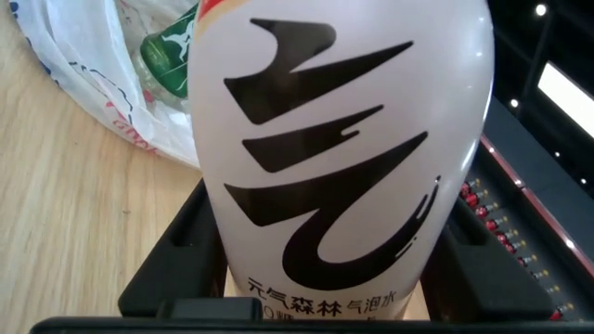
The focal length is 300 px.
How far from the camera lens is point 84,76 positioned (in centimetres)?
19.5

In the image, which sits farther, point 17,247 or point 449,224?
point 17,247

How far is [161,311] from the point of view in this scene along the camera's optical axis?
6.1cm

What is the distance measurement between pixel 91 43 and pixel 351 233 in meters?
0.219

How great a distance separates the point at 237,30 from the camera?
54 mm

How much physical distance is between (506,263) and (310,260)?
4.7cm

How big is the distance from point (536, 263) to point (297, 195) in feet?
7.026

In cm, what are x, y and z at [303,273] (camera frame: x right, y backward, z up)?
(0.2, -7.3, -2.5)

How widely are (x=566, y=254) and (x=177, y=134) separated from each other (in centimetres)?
219.5

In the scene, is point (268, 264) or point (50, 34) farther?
point (50, 34)

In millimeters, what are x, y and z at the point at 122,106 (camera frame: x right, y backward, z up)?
(-109, -192, 39)

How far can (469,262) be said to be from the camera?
73mm

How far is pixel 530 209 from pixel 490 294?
2277 millimetres

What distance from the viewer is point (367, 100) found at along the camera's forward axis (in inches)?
2.13

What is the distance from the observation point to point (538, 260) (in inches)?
66.00

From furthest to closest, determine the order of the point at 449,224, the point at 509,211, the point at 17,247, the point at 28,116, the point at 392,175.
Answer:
the point at 509,211 > the point at 28,116 > the point at 17,247 > the point at 449,224 > the point at 392,175

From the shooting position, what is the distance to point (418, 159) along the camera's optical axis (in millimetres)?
60

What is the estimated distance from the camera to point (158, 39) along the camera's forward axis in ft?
0.914

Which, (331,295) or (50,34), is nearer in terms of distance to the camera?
(331,295)

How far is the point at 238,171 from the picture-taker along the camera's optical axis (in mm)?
64

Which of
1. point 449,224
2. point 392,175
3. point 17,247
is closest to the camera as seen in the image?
point 392,175

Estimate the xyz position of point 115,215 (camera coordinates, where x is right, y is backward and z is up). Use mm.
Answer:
(-114, -194, -30)

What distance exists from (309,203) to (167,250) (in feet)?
0.130
